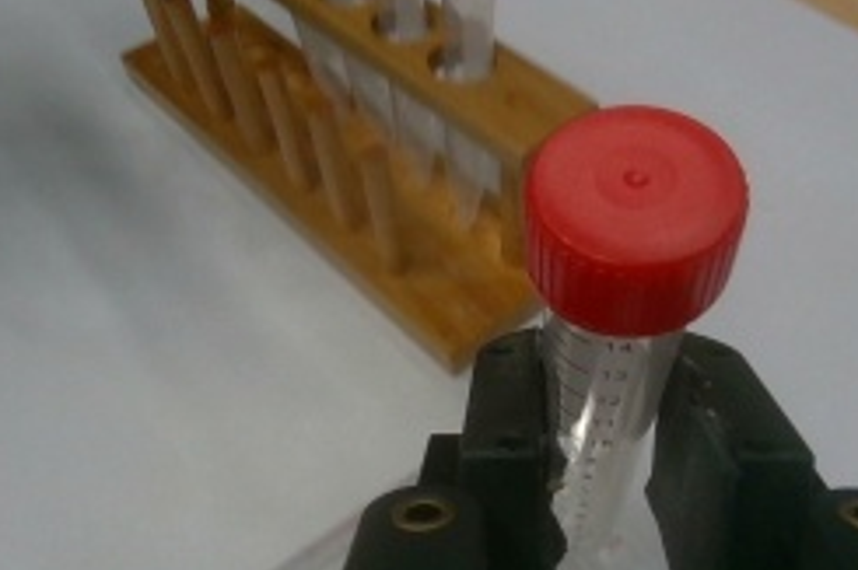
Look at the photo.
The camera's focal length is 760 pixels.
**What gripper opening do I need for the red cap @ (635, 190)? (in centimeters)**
I'd say 1.6 centimeters.

